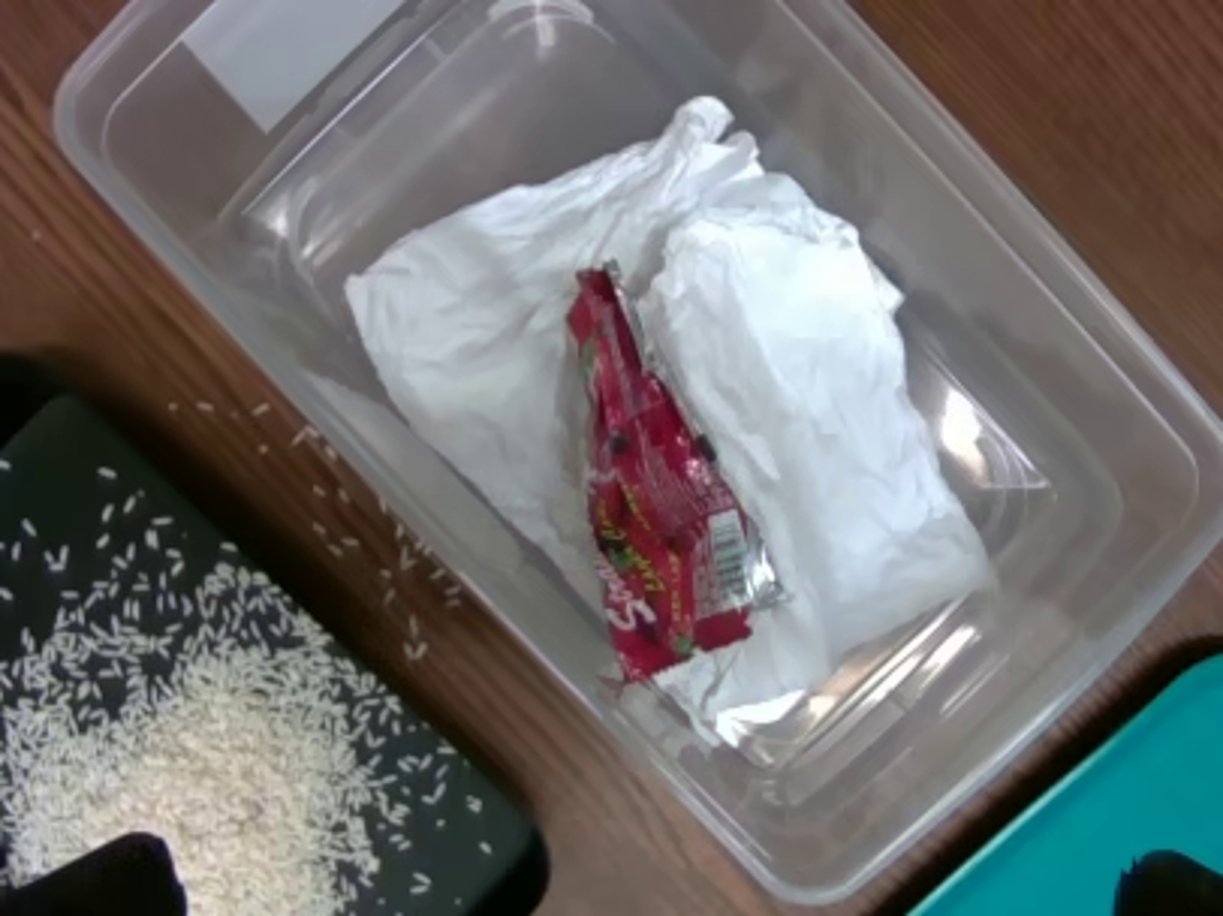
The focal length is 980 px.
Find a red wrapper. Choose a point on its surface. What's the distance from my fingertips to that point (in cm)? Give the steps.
Where the fingertips would meet: pixel (646, 892), depth ≈ 9.5 cm
Red wrapper: pixel (688, 570), depth ≈ 32.7 cm
Forward = object depth - fingertip depth = 32.7 - 9.5 = 23.2 cm
Right of the fingertips ≈ 1.2 cm
Down from the fingertips ≈ -2.5 cm
Distance = √(forward² + right² + down²) = √(23.2² + 1.2² + (-2.5)²) = 23.4 cm
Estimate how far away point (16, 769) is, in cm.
36.3
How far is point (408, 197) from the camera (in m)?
0.365
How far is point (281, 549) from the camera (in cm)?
36.9
